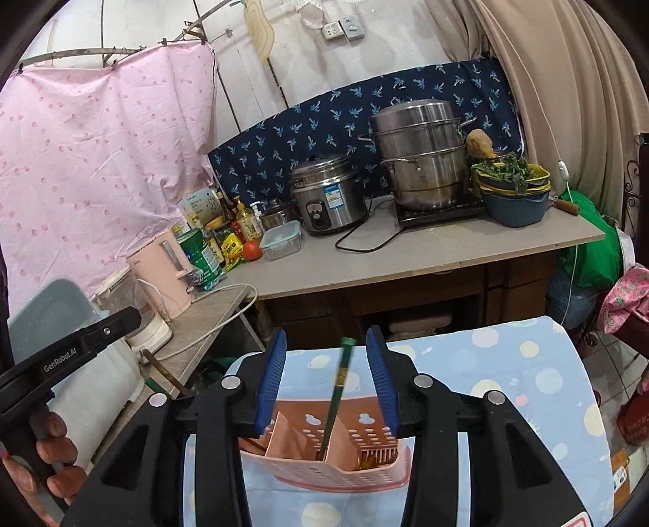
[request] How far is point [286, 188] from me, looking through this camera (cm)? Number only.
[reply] 117.2
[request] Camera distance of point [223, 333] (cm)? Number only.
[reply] 73.2
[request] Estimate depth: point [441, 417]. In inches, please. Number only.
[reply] 2.3
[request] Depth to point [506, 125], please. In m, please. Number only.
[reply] 0.656
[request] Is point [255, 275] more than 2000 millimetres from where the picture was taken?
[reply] No.
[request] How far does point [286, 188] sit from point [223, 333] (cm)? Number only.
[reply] 75.7
